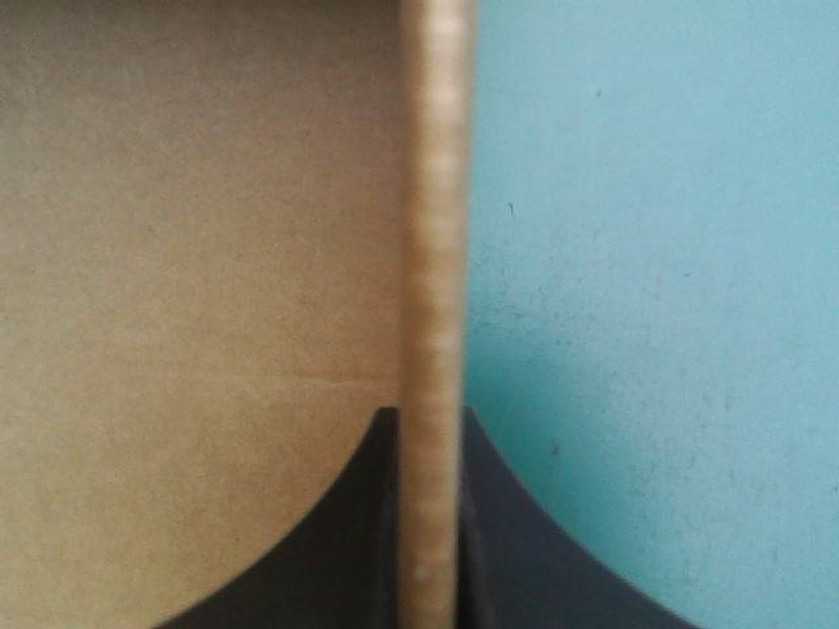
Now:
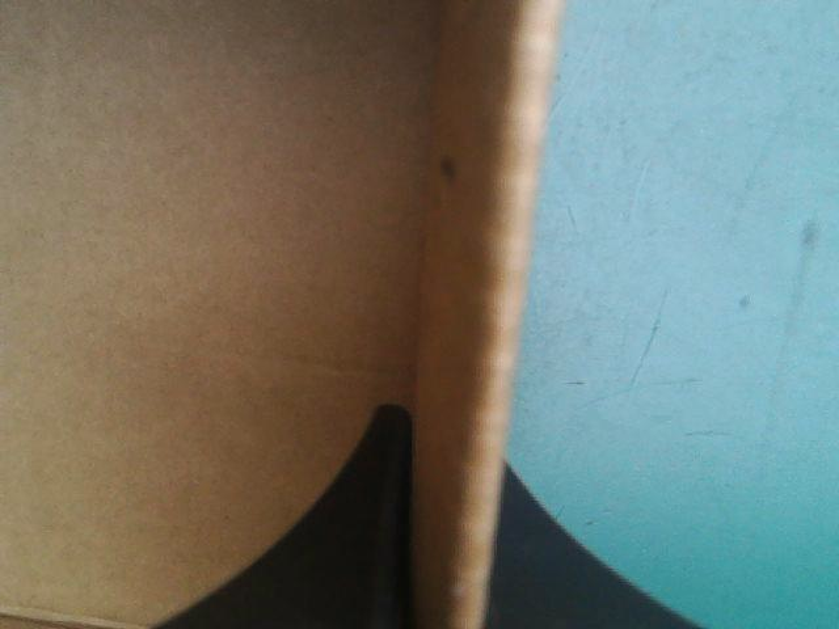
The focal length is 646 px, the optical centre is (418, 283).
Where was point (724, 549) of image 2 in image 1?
out of view
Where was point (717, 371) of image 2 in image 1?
hidden
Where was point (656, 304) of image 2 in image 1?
hidden
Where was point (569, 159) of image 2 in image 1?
hidden
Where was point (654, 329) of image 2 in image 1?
hidden
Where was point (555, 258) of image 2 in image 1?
hidden
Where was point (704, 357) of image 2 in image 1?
hidden
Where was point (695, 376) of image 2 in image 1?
hidden
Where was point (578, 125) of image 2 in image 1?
hidden
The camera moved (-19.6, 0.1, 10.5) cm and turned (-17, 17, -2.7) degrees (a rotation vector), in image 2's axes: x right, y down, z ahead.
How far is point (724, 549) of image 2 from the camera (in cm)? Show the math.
In image 1: out of view, so can't triangulate
Estimated depth ≈ 26.5 cm
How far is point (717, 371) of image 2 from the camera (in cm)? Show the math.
In image 1: hidden, so can't triangulate
Estimated depth ≈ 26.2 cm
